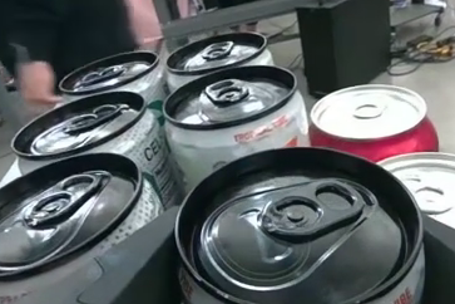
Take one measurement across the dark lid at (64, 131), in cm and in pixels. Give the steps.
Physical size ≈ 5.3 cm
Opposite edges: (14, 151), (143, 100)
Size in pixels = sqrt((143 - 14)^2 + (151 - 100)^2) = 139 px
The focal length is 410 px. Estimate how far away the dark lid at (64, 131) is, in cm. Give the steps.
Depth = focal length * physical size / size in pixels = 410 * 5.3 / 139 = 15.6 cm
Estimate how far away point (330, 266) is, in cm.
7.8
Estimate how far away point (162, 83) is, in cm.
20.6
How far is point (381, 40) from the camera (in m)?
2.610
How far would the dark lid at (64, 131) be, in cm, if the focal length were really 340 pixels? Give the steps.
Depth = focal length * physical size / size in pixels = 340 * 5.3 / 139 = 13.0 cm
